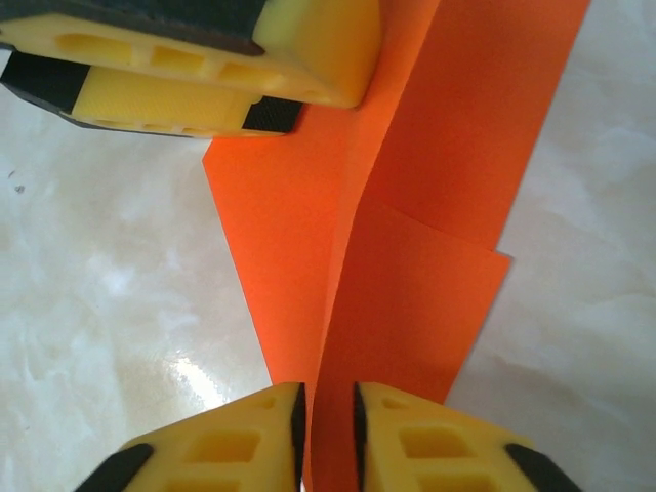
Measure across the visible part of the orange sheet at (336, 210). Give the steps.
True span ≈ 9.8 cm
Endpoints: (206, 170), (506, 262)
Apparent span = √((506 - 206)² + (262 - 170)²) = 314 px
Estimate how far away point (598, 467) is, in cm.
8.9
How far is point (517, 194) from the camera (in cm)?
10.6
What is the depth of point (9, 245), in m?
0.159
